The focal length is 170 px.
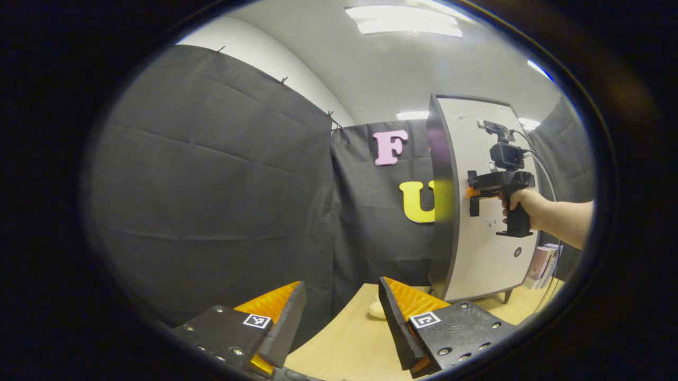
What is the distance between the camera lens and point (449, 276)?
386 mm

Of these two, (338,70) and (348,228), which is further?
(338,70)

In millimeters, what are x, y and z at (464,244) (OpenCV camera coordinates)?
(387, 180, 387)

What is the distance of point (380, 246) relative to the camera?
1014mm

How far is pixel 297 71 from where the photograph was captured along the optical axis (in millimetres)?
1465

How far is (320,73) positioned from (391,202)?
7.328ft

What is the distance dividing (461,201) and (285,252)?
0.806m

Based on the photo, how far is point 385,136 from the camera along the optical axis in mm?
1288

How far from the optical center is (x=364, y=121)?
3151mm

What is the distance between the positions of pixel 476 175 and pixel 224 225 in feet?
2.961

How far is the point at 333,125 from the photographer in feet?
5.040

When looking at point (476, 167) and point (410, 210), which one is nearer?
point (476, 167)

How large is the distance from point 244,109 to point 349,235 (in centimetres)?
105.4

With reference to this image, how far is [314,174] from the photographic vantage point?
1.100 metres

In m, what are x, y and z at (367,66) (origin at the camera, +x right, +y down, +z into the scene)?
(0.401, -1.933, 1.635)

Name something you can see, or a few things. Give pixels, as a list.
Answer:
- cabinet [482,233]
- pale wooden bench [344,344]
- door handle [473,196]

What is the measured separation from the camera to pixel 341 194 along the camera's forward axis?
47.42 inches

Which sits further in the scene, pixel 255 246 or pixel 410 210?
pixel 410 210
